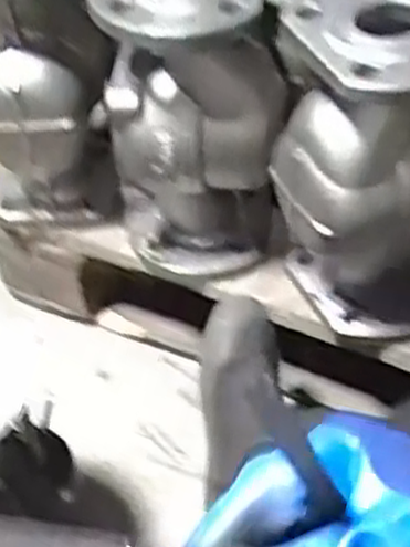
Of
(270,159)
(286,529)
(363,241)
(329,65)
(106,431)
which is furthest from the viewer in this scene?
(106,431)

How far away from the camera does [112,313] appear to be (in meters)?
1.03

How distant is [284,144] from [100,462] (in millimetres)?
377

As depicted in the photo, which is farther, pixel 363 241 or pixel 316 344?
pixel 316 344

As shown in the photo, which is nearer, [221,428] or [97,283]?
[221,428]

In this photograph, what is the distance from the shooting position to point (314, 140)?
0.72 m

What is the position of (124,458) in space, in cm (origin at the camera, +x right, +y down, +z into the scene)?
(-8.7, 19.8, 90.7)

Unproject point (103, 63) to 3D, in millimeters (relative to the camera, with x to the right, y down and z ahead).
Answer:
(-98, -199, 861)

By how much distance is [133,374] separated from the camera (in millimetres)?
994

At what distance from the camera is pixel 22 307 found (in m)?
1.05

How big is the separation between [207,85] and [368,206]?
173mm

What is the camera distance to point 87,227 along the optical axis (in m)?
0.96

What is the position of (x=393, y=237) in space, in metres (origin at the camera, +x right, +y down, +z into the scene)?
(0.161, -0.030, 0.750)

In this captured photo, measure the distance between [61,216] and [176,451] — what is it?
11.27 inches

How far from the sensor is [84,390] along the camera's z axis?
971 millimetres

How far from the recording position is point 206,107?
794 mm

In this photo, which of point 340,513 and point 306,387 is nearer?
point 340,513

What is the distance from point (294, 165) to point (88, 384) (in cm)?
38.6

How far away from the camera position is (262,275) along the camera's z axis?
34.55 inches

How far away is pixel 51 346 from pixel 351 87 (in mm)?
508

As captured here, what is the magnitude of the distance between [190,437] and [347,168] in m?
0.37

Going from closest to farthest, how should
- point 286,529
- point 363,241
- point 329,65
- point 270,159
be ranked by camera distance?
point 286,529 < point 329,65 < point 363,241 < point 270,159

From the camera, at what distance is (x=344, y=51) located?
25.66 inches
